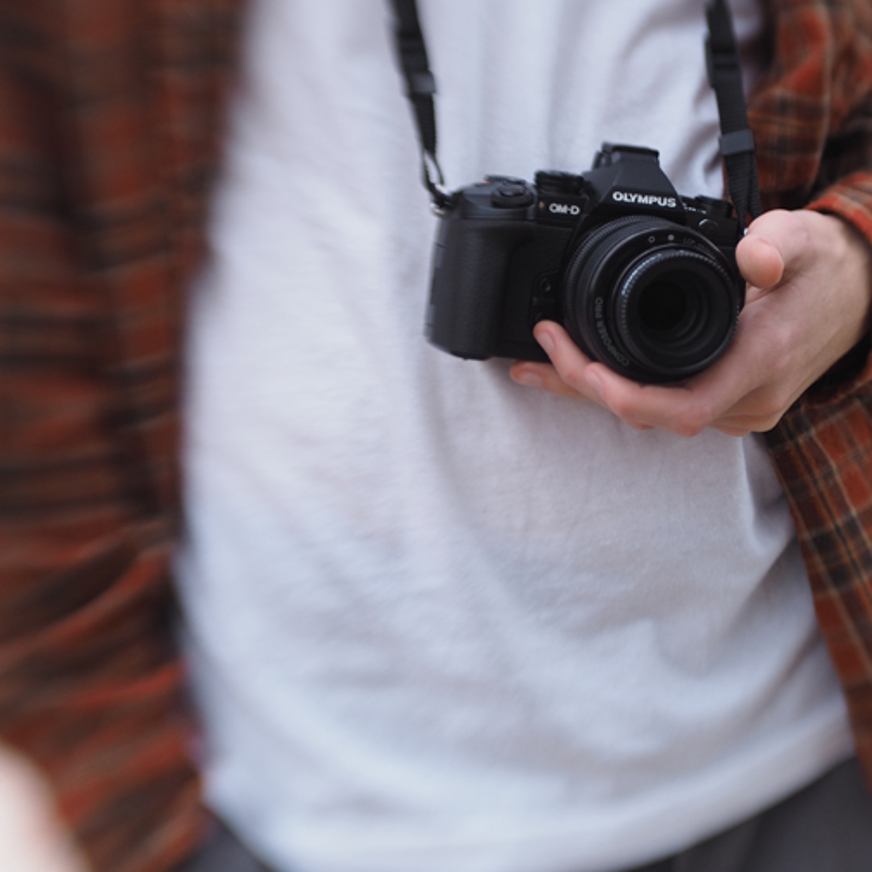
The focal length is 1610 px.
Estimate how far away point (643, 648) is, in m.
0.672
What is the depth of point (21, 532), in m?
0.649
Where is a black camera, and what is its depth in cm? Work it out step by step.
Position in the image: (589, 270)
Opposite edges: (437, 263), (741, 277)
Span in the image = √((741 - 437)² + (277 - 263)²) = 304 px
True span ≈ 12.3 cm
Depth = focal length · true span / span in the image = 1610 · 12.3 / 304 = 65.1 cm
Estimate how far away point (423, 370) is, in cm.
65.1
